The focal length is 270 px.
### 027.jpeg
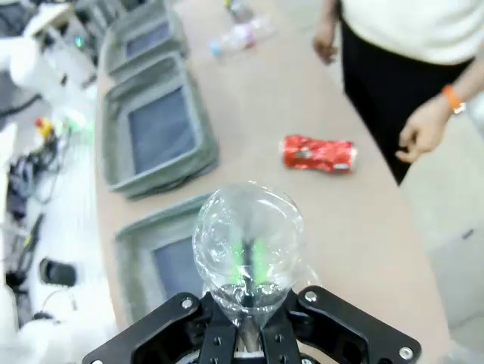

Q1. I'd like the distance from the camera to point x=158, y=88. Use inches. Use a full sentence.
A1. Measured from the camera, point x=158, y=88 is 25.2 inches away.

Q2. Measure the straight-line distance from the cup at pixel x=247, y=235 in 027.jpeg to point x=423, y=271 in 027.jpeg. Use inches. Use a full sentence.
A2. The vector from the cup at pixel x=247, y=235 in 027.jpeg to point x=423, y=271 in 027.jpeg has a length of 16.7 inches.

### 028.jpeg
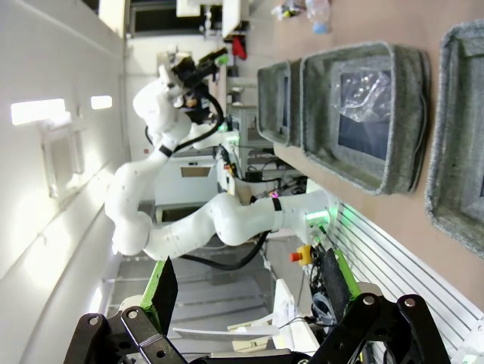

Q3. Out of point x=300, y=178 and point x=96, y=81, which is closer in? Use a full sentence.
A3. Between point x=96, y=81 and point x=300, y=178, the nearer to the camera turns out to be point x=300, y=178.

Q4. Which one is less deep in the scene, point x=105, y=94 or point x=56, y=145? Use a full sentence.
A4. Between point x=105, y=94 and point x=56, y=145, the one closer to the camera is point x=56, y=145.

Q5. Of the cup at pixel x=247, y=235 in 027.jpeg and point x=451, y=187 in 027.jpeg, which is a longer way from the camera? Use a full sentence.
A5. Out of the cup at pixel x=247, y=235 in 027.jpeg and point x=451, y=187 in 027.jpeg, the one further from the camera is point x=451, y=187 in 027.jpeg.

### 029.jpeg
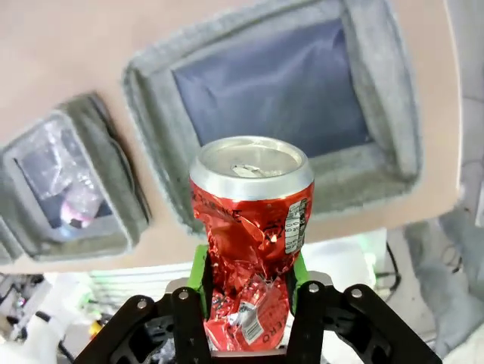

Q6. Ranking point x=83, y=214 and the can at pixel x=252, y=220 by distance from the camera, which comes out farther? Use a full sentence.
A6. Out of point x=83, y=214 and the can at pixel x=252, y=220, the one further from the camera is point x=83, y=214.

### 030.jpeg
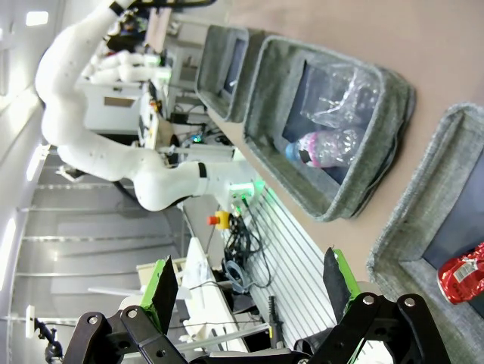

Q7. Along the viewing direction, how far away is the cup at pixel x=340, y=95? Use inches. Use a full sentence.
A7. The depth at the cup at pixel x=340, y=95 is 15.6 inches.

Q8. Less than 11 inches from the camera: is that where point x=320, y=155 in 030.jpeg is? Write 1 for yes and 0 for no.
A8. 0

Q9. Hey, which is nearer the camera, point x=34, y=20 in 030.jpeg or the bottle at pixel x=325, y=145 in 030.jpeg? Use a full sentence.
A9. Point x=34, y=20 in 030.jpeg and the bottle at pixel x=325, y=145 in 030.jpeg differ in depth, and the closer of them is the bottle at pixel x=325, y=145 in 030.jpeg.

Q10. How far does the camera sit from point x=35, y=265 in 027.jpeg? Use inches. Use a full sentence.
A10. The distance between the lens and point x=35, y=265 in 027.jpeg is 29.8 inches.

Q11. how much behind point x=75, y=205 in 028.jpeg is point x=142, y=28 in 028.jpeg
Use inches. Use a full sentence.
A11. From the viewpoint, point x=142, y=28 in 028.jpeg is farther than point x=75, y=205 in 028.jpeg by approximately 79.1 inches.

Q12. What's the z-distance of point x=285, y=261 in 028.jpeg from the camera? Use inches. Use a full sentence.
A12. Along the camera's viewing axis, point x=285, y=261 in 028.jpeg is 141.5 inches out.

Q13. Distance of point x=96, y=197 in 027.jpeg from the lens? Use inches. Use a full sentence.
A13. Along the camera's viewing axis, point x=96, y=197 in 027.jpeg is 23.1 inches out.

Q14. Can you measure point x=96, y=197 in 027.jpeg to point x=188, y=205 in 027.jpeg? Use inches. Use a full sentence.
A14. Going straight from point x=96, y=197 in 027.jpeg to point x=188, y=205 in 027.jpeg covers 11.0 inches.

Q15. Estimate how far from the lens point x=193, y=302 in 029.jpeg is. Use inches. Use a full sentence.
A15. Seen from the camera, point x=193, y=302 in 029.jpeg lies at a depth of 4.0 inches.

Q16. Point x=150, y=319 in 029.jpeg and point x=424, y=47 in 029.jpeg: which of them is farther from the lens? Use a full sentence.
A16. Of point x=150, y=319 in 029.jpeg and point x=424, y=47 in 029.jpeg, the one sitting further away is point x=424, y=47 in 029.jpeg.

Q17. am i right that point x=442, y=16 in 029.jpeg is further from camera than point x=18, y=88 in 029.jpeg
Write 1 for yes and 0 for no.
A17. 0

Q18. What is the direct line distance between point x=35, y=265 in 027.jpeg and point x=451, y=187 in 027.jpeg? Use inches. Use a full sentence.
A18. From point x=35, y=265 in 027.jpeg to point x=451, y=187 in 027.jpeg it is 77.3 inches.

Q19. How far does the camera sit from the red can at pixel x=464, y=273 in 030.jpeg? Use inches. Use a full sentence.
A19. Relative to the camera, the red can at pixel x=464, y=273 in 030.jpeg sits at a depth of 8.3 inches.

